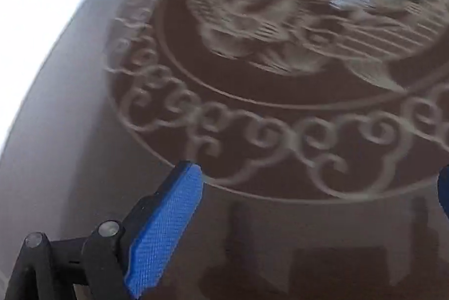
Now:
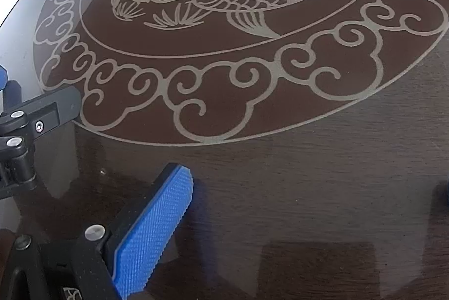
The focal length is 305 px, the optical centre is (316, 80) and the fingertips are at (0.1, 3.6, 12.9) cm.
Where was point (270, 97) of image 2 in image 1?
[408, 154]
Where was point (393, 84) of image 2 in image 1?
out of view
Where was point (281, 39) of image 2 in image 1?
[406, 92]
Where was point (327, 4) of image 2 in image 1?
[439, 54]
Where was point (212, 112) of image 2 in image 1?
[352, 168]
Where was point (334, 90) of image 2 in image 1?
out of view
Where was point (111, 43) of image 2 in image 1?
[214, 83]
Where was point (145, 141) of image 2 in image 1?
[282, 197]
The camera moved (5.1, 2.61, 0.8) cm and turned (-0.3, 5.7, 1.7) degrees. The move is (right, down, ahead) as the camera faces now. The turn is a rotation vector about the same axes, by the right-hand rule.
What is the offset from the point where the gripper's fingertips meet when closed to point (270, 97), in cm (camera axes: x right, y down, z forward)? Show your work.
Match in image 1: (408, 154)
Lens distortion: small
Corrected for the turn = (408, 154) rotated by (0.3, -5.7, -1.7) degrees = (378, 148)
Disparity in x = 378 - 270 = 108 px
Pixels from centre = 378 - 316 = 62 px
Depth = (focal length × move right - pixels from centre × move ahead) / disparity = (305 × 5.1 - 62 × 0.8) / 108 = (1555.5 - 49.6) / 108 = 1505.9 / 108 = 13.9 cm
Right of the camera = (x - centre x) × depth / focal length = (270 - 316) × 13.9 / 305 = -2.1 cm
Down from the camera = (y - centre y) × depth / focal length = (97 - 80) × 13.9 / 305 = 0.8 cm
Offset = (right, down, depth) - fingertips = (-2.1, 0.8, 13.9) - (0.1, 3.6, 12.9) = (-2.2, -2.8, 1.0) cm
If I closed now, would that point be between the fingertips? no
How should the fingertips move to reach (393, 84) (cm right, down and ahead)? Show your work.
Match in image 1: out of view, so can't triangulate
Depth by eye ≈ 14.1 cm
Right of the camera = (x - centre x) × depth / focal length = (393 - 316) × 14.1 / 305 = 3.6 cm
Down from the camera = (y - centre y) × depth / focal length = (84 - 80) × 14.1 / 305 = 0.2 cm
Offset = (right, down, depth) - fingertips = (3.6, 0.2, 14.1) - (0.1, 3.6, 12.9) = (3.5, -3.4, 1.2) cm
If I closed now, would that point be between the fingertips? no
